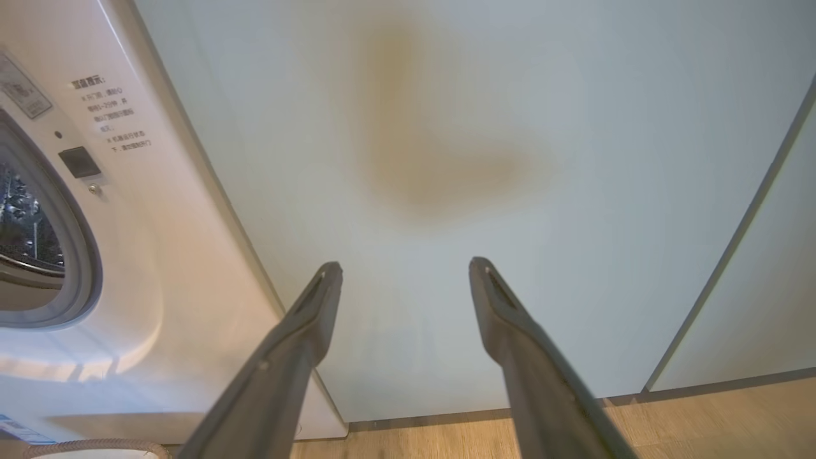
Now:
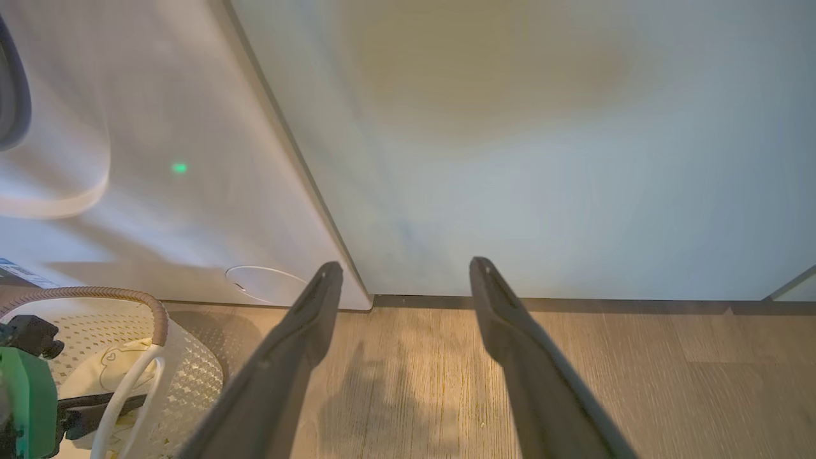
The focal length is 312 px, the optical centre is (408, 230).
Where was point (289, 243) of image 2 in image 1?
hidden
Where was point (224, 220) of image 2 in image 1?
[232, 375]
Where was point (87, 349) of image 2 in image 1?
out of view
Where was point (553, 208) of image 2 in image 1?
[466, 348]
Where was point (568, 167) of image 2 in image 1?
[466, 326]
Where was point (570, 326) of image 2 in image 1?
[514, 430]
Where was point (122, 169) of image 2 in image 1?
[163, 345]
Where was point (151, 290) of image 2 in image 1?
[142, 437]
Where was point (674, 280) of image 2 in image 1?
hidden
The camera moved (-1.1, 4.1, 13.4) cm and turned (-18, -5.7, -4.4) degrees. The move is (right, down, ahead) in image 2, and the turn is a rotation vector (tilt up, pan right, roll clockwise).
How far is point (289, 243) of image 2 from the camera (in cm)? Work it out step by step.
Same point in image 1: hidden, so can't triangulate
Depth by eye ≈ 29.0 cm
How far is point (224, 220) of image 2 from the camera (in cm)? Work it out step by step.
Same point in image 1: (232, 375)
Lens distortion: small
Without the rotation = (232, 375) rotated by (18, 5.7, 4.4) degrees = (277, 253)
Disparity in x = 277 − 224 = 53 px
Pixels from centre = 277 − 408 = -131 px
Depth = (focal length × move right − pixels from centre × move ahead) / disparity = (312 × (-1.1) − (-131) × 13.4) / 53 = (-343.2 − (-1755.4)) / 53 = 1412.2 / 53 = 26.6 cm
